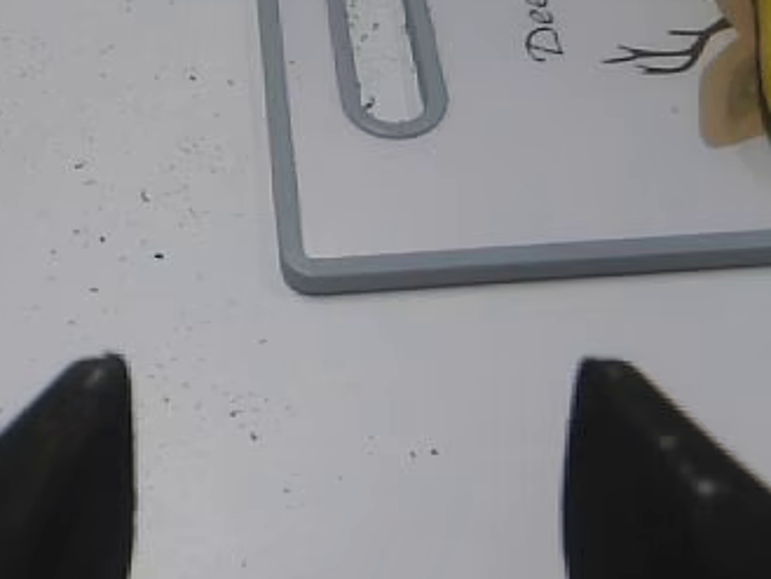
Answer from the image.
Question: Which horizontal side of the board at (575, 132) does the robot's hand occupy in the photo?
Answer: left

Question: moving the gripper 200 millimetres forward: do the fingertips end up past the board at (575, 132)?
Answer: no

